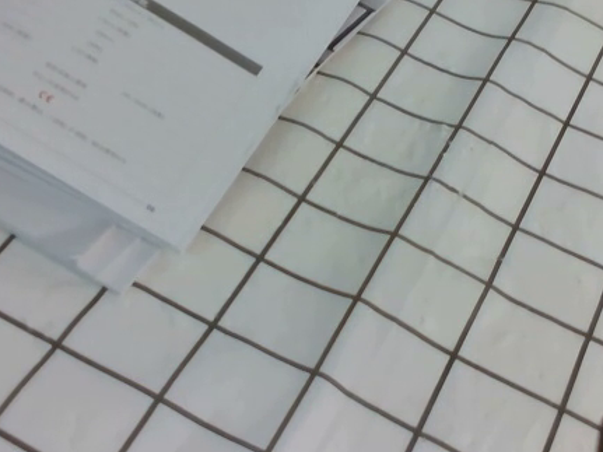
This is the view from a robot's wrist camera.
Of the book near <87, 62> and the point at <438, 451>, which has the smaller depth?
point at <438, 451>
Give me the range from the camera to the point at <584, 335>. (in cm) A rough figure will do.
39
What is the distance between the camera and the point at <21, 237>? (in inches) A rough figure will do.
15
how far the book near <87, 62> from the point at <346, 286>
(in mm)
165
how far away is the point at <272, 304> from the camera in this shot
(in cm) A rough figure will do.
38
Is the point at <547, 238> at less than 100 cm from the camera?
yes
